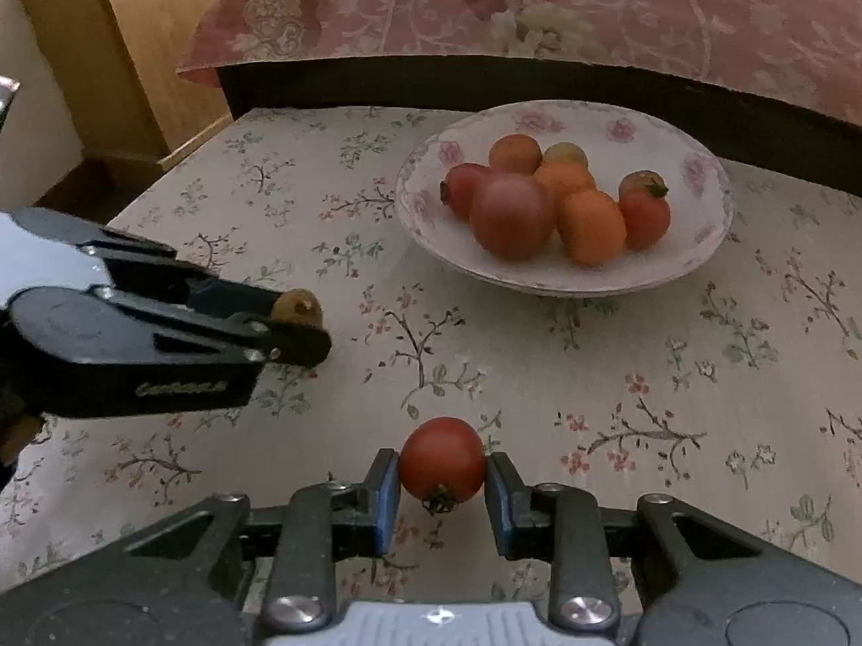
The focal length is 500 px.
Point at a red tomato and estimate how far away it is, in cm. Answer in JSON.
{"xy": [443, 460], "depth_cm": 13.4}
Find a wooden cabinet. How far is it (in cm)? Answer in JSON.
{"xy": [156, 20], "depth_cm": 59.5}
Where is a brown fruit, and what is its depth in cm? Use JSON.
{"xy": [300, 307], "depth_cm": 22.1}
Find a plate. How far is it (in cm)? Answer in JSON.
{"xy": [701, 259], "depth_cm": 18.9}
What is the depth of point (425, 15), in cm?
31.9
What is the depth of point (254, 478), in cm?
19.5
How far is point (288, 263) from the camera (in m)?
0.281
